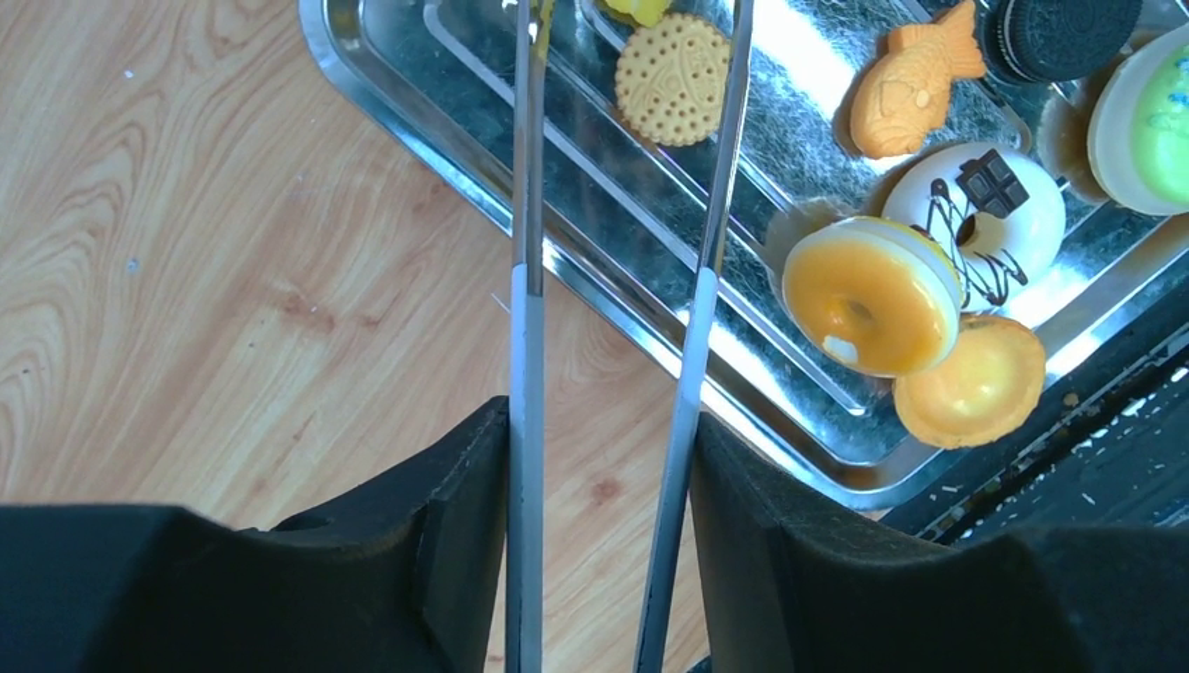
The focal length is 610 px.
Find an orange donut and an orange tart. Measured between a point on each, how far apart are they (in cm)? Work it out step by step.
Orange donut: pixel (871, 293), depth ≈ 22.1 cm
Orange tart: pixel (970, 379), depth ≈ 25.5 cm
Difference in the image plane ≈ 6.7 cm
Depth difference = 25.5 − 22.1 = 3.4 cm
Distance = √(difference in the image plane² + depth difference²) = √(6.7² + 3.4²) = 7.5 cm
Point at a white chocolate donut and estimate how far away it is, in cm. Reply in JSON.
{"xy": [982, 204], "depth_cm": 22.3}
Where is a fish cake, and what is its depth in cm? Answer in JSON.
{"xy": [912, 84], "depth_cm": 22.5}
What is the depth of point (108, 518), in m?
0.034
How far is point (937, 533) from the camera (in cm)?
32.7
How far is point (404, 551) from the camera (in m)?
0.067
